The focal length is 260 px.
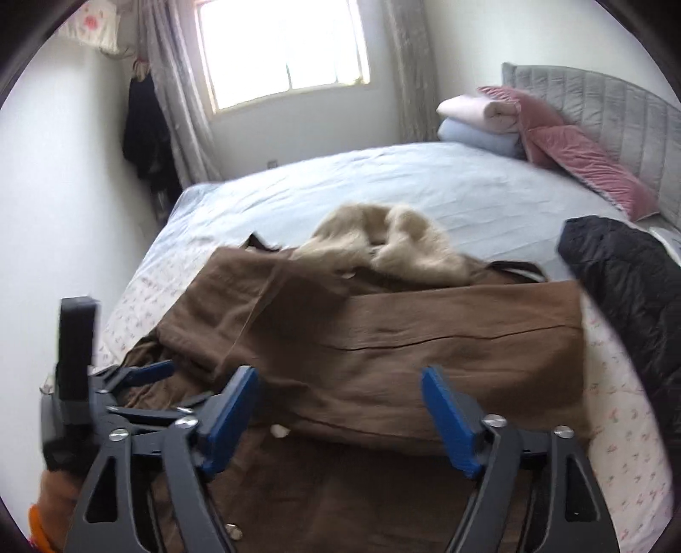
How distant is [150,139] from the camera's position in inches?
48.50

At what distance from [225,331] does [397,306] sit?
0.655 feet

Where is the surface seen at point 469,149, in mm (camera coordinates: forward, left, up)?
(1119, -676, 781)

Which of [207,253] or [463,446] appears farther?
[207,253]

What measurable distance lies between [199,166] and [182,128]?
0.342m

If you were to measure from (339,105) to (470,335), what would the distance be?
93.70 inches

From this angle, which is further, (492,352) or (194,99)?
(194,99)

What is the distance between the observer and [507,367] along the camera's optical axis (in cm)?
17.8

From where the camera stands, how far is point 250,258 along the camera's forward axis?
1.118ft

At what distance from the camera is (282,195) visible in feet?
2.399

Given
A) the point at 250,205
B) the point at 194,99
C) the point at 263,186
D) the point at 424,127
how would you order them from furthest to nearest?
1. the point at 424,127
2. the point at 194,99
3. the point at 263,186
4. the point at 250,205

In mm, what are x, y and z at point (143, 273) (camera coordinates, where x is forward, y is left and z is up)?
(475, 452, 54)

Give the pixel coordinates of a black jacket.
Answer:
[629, 289]

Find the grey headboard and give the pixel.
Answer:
[616,101]

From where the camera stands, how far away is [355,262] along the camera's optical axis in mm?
322

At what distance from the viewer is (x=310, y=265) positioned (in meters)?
0.341

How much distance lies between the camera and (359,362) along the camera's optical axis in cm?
22.6

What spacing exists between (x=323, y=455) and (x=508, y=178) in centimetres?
96.9

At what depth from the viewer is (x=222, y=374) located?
0.749 ft
